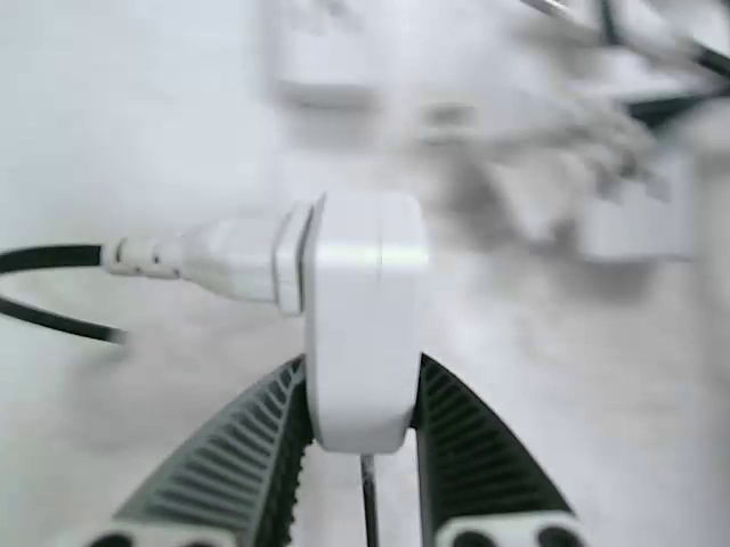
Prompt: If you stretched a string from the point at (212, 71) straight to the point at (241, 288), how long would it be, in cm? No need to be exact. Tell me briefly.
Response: Straight line: 8 centimeters.

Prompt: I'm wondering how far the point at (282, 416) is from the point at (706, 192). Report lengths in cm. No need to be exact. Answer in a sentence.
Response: I get 13 centimeters.

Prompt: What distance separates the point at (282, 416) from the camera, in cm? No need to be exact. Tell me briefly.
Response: Depth: 10 centimeters.

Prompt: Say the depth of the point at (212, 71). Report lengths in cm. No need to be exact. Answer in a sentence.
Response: Its depth is about 16 centimeters.

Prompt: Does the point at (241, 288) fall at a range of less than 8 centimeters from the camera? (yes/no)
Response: No.

